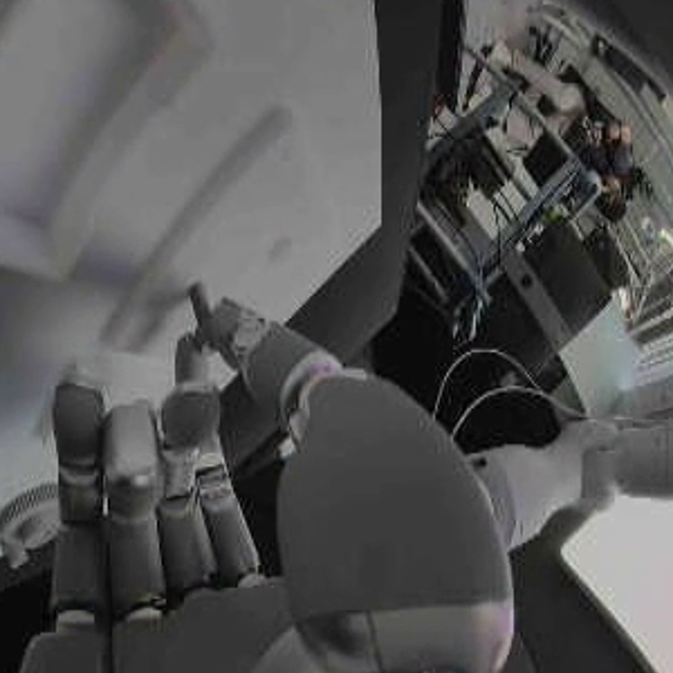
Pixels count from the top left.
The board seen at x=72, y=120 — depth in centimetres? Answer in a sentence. The camera is 5.3 cm from the board seen at x=72, y=120.
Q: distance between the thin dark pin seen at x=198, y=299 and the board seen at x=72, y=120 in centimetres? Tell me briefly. Close to 8.3 cm.
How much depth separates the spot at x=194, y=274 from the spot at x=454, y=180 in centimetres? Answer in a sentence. That's about 96.5 cm.
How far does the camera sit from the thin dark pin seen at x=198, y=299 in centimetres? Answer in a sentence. It's 12.8 cm away.
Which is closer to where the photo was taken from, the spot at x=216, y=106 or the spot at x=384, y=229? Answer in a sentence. The closer one is the spot at x=216, y=106.
